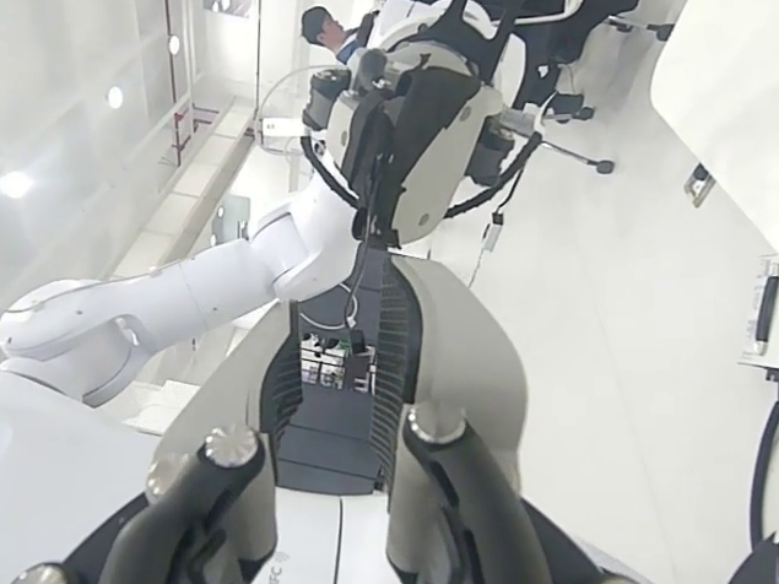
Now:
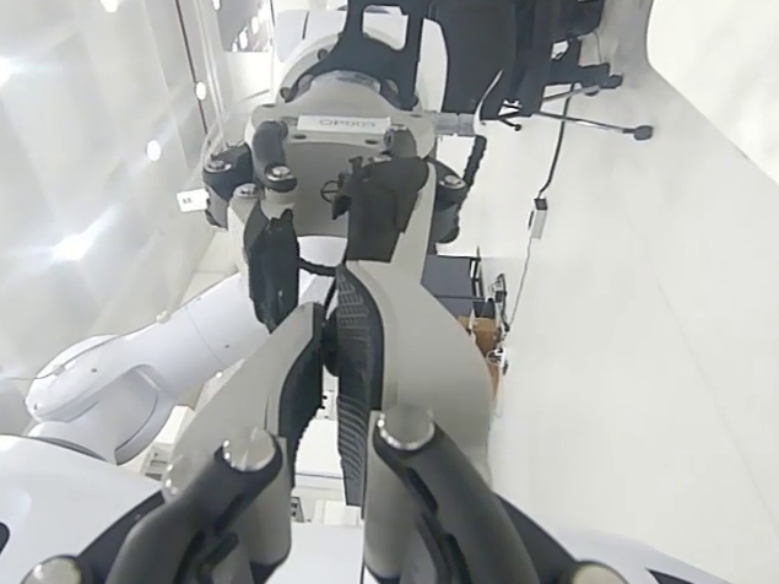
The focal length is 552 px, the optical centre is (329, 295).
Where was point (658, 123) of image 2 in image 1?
[620, 160]
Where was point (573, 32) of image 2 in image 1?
[555, 59]
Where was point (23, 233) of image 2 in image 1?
out of view
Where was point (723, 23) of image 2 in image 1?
[730, 78]
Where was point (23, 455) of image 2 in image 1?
out of view
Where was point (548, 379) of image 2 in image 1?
hidden
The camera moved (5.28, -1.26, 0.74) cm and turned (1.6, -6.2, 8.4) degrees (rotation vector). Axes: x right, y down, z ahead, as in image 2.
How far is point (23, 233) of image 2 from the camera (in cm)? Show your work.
In image 1: out of view, so can't triangulate
Estimated depth ≈ 492.0 cm
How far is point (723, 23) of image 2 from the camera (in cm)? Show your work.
In image 1: (730, 78)
Lens distortion: small
Without the rotation = (730, 78) rotated by (-1.6, 6.2, -8.4) degrees = (784, 13)
Parallax in x = 784 - 723 = 61 px
Pixels from centre = 784 - 329 = 455 px
Depth = (focal length · move right - pixels from centre · move ahead) / parallax = (552 · 5.28 - 455 · 0.74) / 61 = (2914.56 - 336.7) / 61 = 2577.86 / 61 = 42.3 cm
